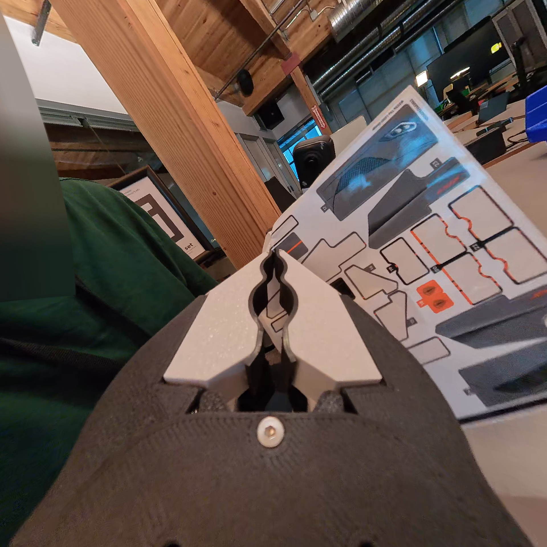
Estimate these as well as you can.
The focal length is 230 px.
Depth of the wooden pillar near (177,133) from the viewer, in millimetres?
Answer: The depth is 608mm.
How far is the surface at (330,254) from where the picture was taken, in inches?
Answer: The surface at (330,254) sits about 5.5in away.
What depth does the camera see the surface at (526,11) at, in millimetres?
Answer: Looks like 954mm.
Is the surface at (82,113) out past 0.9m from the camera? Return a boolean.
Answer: True
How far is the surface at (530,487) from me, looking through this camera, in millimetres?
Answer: I'd estimate 115mm.
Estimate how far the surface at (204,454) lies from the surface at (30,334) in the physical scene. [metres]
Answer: My estimate is 0.217m.
